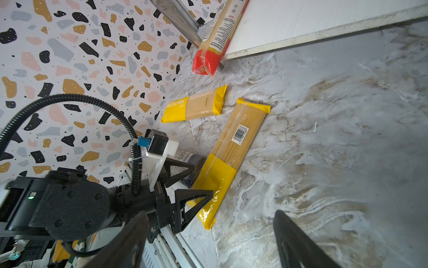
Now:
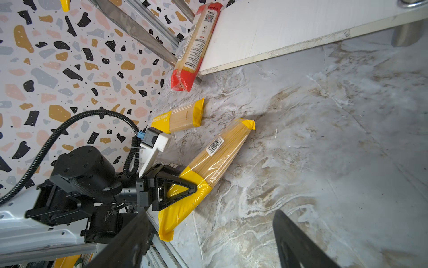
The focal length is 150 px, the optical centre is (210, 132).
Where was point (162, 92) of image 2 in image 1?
[178, 78]
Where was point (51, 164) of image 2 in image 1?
[62, 140]
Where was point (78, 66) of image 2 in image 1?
[95, 41]
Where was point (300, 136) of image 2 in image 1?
[347, 132]
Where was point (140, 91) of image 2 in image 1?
[155, 75]
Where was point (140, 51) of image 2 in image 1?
[159, 33]
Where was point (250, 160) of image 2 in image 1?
[281, 154]
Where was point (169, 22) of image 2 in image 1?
[191, 4]
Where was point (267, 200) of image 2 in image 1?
[301, 201]
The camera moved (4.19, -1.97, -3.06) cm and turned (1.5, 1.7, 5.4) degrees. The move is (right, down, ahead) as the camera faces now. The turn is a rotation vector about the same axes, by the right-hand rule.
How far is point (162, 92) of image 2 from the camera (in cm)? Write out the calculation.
Match in image 1: (178, 78)
Lens distortion: small
Without the rotation = (178, 78) rotated by (-1.5, -1.7, -5.4) degrees = (169, 85)
Parallax in x = 169 - 162 = 7 px, too small to triangulate
Estimated depth ≈ 72.7 cm
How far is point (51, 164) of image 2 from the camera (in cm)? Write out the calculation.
Match in image 1: (62, 140)
Lens distortion: small
Without the rotation = (62, 140) rotated by (-1.5, -1.7, -5.4) degrees = (54, 159)
Parallax in y = 159 - 164 = -5 px, too small to triangulate
Estimated depth ≈ 57.6 cm
